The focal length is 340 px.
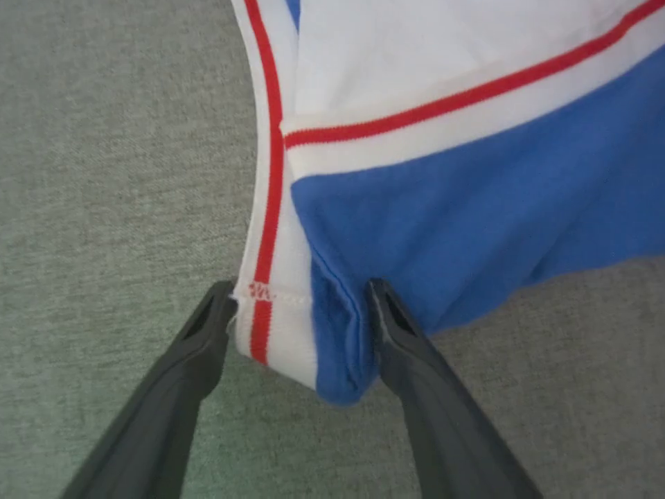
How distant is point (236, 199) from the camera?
0.11 meters

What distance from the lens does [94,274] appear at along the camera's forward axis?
0.10 m

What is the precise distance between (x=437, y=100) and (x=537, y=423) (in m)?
0.10

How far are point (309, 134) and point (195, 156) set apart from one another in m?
0.04

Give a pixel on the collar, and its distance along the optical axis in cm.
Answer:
(270, 326), 9.7 cm

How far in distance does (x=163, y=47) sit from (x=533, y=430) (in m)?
0.18

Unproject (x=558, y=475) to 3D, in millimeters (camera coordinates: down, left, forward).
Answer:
(70, -70, 108)

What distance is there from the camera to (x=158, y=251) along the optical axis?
10.4 cm

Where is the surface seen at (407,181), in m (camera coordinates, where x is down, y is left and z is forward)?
(-0.020, -0.022, 0.105)

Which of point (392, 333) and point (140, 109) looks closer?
point (392, 333)

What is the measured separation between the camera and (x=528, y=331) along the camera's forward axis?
11.0 cm

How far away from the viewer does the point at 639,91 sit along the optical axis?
0.11m

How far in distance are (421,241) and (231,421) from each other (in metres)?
0.08

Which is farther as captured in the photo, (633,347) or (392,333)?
(633,347)

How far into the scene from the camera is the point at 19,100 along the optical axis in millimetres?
115

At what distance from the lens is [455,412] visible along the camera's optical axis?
65mm

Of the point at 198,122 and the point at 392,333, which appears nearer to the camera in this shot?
the point at 392,333

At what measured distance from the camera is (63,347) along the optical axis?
0.325 ft
